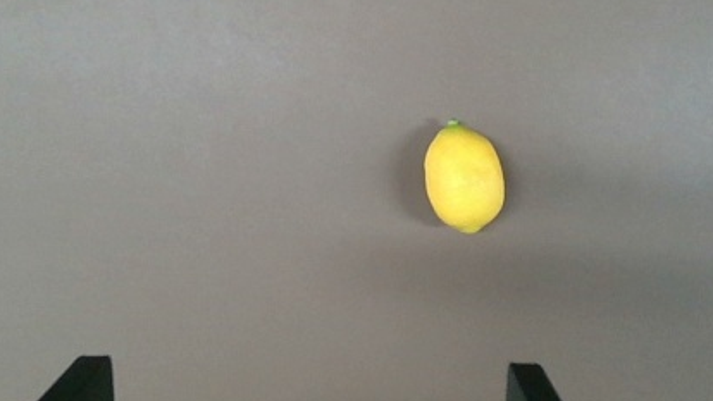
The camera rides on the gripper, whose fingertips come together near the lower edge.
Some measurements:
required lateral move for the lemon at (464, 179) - right
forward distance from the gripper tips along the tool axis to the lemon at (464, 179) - 15 inches
